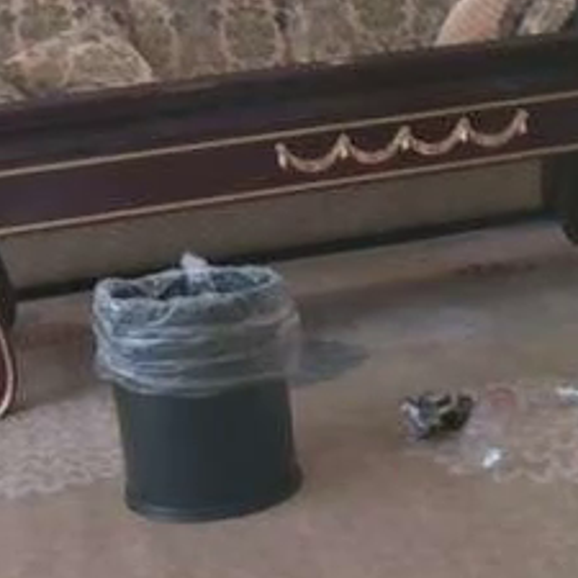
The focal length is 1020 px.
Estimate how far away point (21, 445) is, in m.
1.570
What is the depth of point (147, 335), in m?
1.142
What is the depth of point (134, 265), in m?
2.785
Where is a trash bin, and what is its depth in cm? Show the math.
Pixel: (196, 337)
Edge pixels: (117, 397), (285, 379)
Apparent size = sqrt((285 - 117)**2 + (397 - 379)**2) = 169 px
True size ~ 19.7 cm
Depth = focal length * true size / apparent size = 1020 * 19.7 / 169 = 118.9 cm
